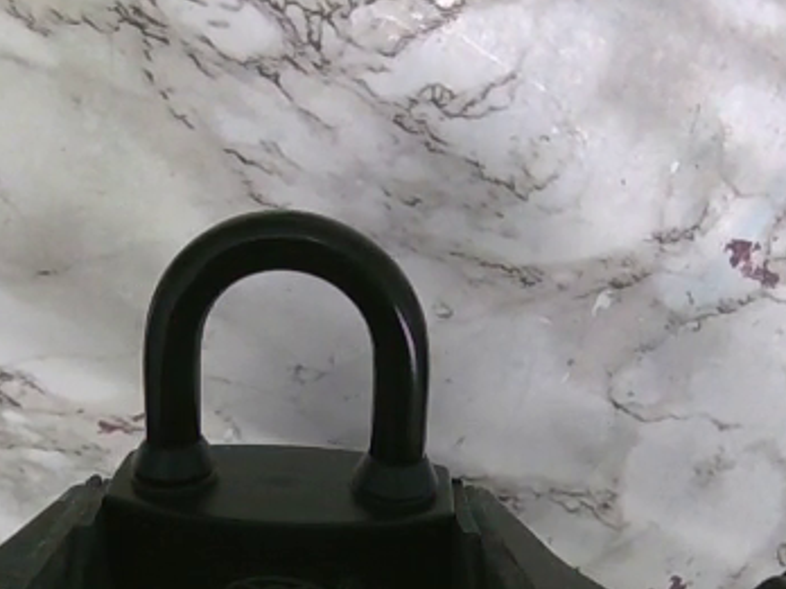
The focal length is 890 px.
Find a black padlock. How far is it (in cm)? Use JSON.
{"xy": [281, 572], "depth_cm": 12.4}
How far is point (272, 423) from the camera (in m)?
0.277
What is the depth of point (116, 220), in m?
0.239
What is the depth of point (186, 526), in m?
0.124
